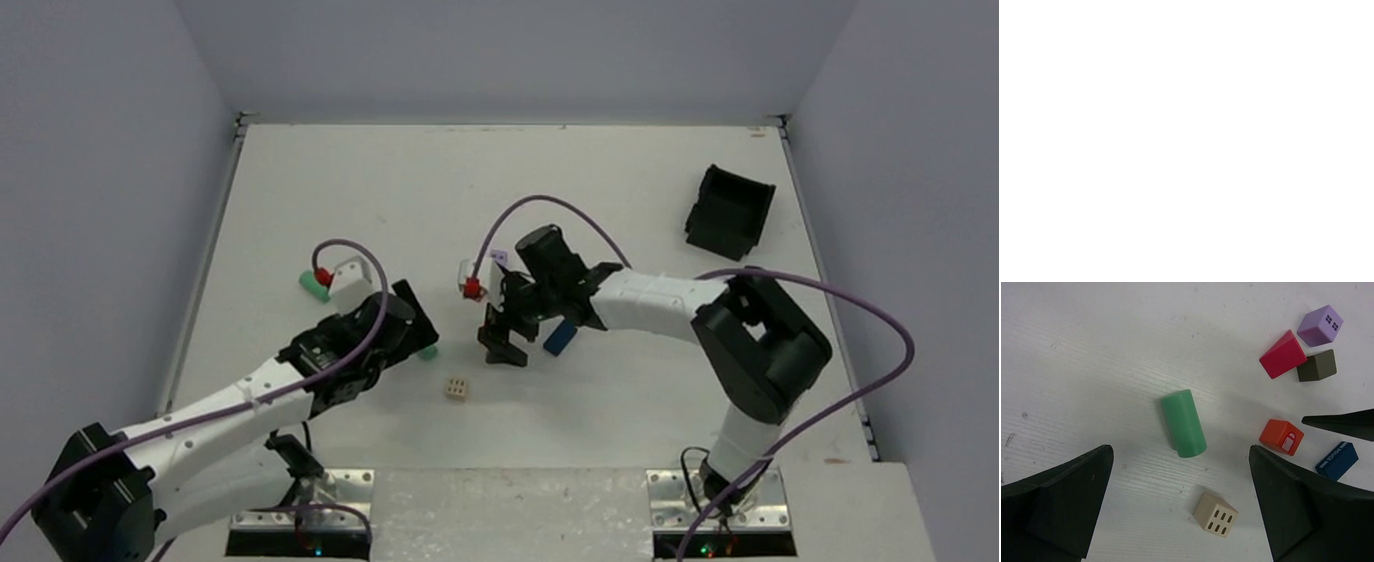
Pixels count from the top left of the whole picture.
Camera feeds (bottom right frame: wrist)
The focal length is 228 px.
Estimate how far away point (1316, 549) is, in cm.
7.2
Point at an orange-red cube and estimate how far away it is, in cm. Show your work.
Pixel: (1281, 437)
Edge pixels: (1265, 427), (1298, 445)
Span in pixels = √((1298 − 1265)² + (445 − 427)²) = 38 px
True span ≈ 3.9 cm
Depth = focal length × true span / span in pixels = 228 × 3.9 / 38 = 23.4 cm
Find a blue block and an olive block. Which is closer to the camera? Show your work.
Blue block: pixel (1337, 460), depth ≈ 29.6 cm
Olive block: pixel (1316, 365), depth ≈ 25.0 cm
Comparison: 25.0 < 29.6
Closer to the camera: olive block
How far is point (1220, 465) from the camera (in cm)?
24.9
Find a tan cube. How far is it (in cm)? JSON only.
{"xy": [1216, 515], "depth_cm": 21.8}
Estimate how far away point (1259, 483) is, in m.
0.130
